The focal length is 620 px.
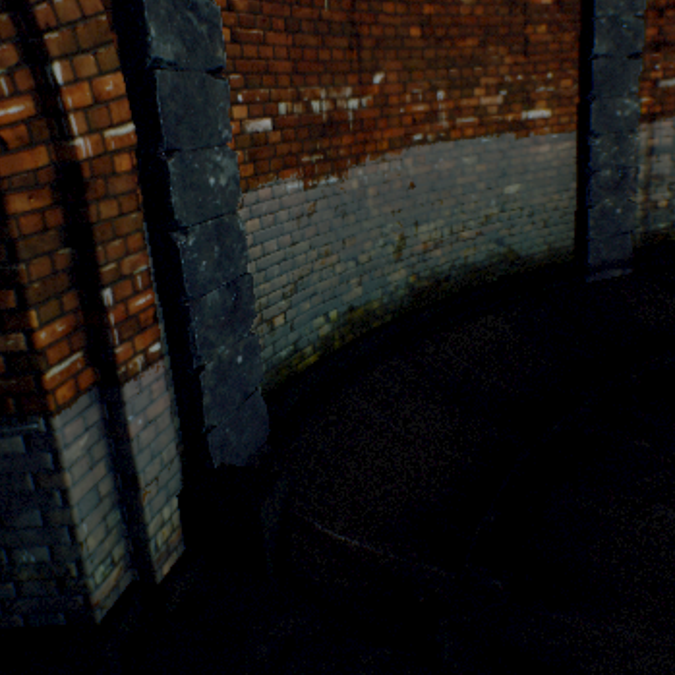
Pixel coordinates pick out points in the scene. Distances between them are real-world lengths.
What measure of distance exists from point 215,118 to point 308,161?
4.44ft

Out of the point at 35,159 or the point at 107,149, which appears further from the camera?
the point at 107,149

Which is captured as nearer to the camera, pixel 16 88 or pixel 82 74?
pixel 16 88

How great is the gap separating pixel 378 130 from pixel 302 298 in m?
1.65

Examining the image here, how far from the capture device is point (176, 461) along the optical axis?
10.8 ft

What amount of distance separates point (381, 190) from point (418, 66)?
3.86 feet

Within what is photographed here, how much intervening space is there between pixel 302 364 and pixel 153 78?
8.39 feet

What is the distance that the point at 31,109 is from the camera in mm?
2299

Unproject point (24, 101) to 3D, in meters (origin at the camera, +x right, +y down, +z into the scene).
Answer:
(-1.23, -0.93, 2.26)

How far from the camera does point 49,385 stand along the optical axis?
2546mm

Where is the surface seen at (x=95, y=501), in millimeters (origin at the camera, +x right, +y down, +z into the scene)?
(-1148, 765, 2899)

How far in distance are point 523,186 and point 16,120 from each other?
5543 mm

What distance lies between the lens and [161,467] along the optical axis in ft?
10.4

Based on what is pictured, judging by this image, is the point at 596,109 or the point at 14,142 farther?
the point at 596,109

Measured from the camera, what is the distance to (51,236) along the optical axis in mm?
2508

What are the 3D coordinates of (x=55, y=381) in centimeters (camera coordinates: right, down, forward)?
(-122, 18, 258)

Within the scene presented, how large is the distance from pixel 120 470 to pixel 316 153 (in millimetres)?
2747

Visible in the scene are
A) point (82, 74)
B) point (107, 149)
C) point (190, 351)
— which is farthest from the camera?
point (190, 351)

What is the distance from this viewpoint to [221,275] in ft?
11.3

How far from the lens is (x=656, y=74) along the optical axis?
7.03 m

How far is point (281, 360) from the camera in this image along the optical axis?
4555 mm

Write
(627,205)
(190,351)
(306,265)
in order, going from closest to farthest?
(190,351)
(306,265)
(627,205)

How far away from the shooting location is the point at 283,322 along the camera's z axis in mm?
4517
